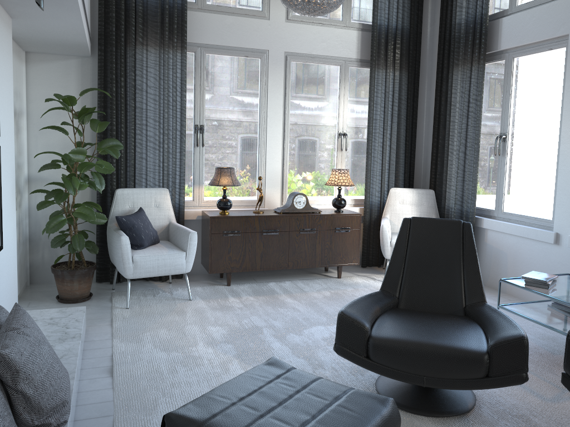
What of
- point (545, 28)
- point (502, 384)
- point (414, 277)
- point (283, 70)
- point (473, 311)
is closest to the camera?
point (502, 384)

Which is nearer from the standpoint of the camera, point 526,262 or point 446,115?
point 526,262

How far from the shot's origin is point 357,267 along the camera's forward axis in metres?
5.02

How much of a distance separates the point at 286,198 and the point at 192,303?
1499 millimetres

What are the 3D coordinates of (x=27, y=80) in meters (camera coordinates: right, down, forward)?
(-2.06, -0.91, 3.94)

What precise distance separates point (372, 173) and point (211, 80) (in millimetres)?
1809

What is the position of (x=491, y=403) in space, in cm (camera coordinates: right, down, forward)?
(98, 100, 235)

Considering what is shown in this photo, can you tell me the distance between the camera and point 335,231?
4.43m

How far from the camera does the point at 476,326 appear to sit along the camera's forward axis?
7.76 ft

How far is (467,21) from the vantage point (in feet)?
14.7

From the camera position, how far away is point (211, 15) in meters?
4.37

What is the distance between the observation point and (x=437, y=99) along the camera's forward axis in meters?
4.89

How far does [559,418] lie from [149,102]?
353cm

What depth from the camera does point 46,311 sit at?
3005 millimetres

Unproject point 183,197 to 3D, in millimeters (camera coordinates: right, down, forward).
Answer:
(-887, 29, 4307)

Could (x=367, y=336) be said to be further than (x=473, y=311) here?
No

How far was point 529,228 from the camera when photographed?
12.9 ft

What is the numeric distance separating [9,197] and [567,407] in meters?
3.07

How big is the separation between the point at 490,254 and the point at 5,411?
3.91m

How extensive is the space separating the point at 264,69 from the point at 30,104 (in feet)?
6.57

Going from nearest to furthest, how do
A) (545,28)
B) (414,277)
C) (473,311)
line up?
(473,311)
(414,277)
(545,28)

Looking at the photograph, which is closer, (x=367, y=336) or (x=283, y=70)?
(x=367, y=336)

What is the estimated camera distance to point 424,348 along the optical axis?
2.13 metres
